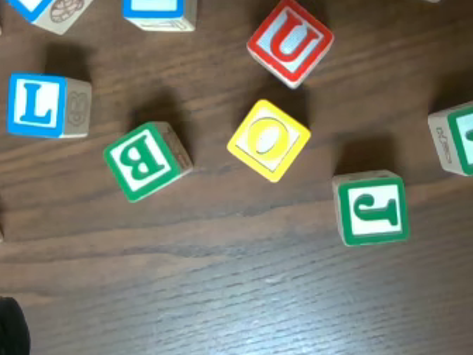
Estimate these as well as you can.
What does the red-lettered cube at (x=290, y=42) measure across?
3.2 cm
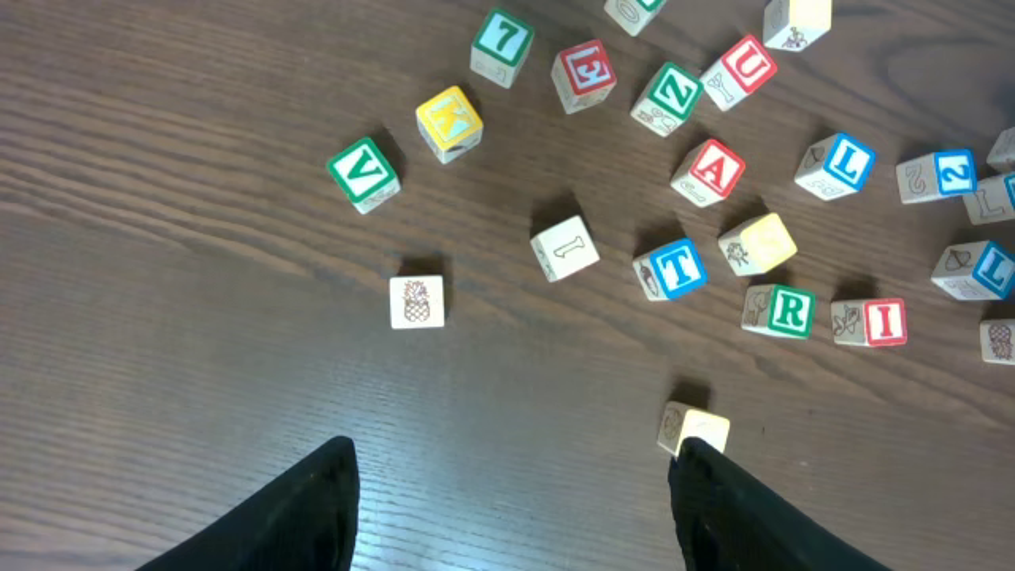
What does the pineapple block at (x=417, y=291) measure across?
3.0 cm
